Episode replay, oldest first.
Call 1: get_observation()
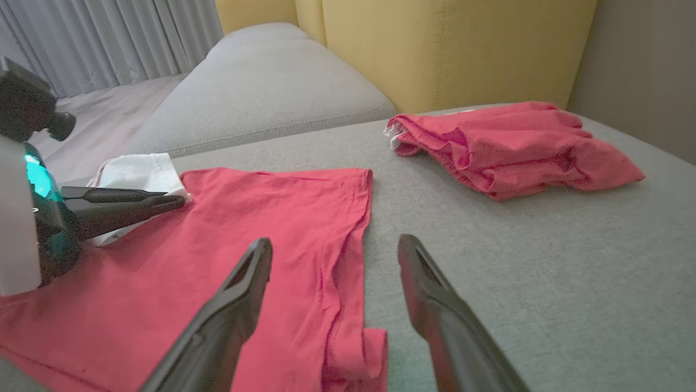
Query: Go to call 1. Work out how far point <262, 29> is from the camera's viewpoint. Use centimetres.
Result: The camera is 207 cm from point <262, 29>.
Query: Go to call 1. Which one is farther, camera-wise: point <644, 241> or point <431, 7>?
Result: It's point <431, 7>.
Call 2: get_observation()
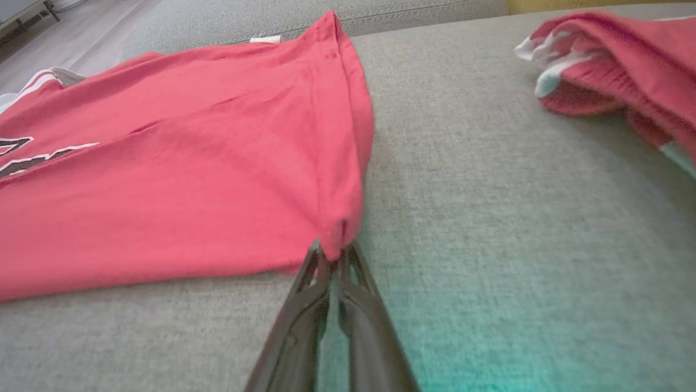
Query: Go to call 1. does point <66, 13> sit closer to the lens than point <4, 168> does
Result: no
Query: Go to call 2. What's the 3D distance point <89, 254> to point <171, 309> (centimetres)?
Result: I get 4 cm.
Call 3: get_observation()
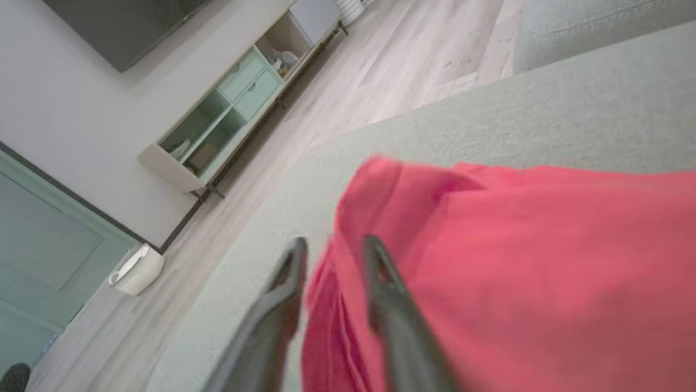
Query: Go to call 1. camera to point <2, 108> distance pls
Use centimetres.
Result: About 14 cm from the camera.
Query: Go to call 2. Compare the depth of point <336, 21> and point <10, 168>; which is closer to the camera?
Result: Closer: point <10, 168>
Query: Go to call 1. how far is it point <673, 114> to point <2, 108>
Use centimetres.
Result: approx 75 cm
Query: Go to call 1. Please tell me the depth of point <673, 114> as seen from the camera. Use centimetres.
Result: About 48 cm from the camera.
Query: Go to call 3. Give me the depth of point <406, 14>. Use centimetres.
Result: That's 214 cm.
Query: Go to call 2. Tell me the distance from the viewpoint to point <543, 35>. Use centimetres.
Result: Approximately 15 cm.
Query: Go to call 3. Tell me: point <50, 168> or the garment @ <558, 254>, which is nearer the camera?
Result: The garment @ <558, 254> is closest.
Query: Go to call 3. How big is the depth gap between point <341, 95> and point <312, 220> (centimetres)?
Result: Depth difference is 153 cm.
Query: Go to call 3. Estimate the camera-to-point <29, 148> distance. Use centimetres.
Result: That's 152 cm.
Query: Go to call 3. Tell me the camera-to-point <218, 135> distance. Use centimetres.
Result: Roughly 211 cm from the viewpoint.
